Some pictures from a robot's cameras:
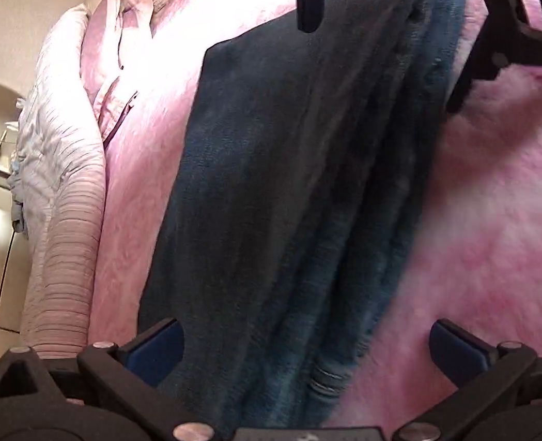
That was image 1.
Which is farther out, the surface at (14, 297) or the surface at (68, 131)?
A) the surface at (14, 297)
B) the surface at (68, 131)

A

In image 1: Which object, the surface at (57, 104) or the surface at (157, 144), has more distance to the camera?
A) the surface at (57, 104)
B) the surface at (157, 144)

A

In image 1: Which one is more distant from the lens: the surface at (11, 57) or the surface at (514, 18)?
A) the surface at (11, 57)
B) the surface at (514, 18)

A

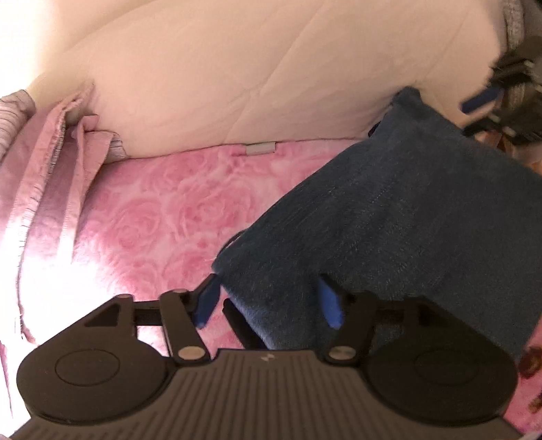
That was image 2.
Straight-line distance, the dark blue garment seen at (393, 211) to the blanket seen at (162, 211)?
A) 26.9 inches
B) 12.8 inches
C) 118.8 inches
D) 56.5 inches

B

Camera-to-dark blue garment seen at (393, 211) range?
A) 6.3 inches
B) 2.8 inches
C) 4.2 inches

A

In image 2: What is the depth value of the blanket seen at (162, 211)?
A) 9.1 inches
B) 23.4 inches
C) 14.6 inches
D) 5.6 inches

C

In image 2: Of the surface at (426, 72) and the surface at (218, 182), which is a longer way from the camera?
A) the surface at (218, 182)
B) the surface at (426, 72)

A

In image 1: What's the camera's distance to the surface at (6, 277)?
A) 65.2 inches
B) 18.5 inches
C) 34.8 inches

A

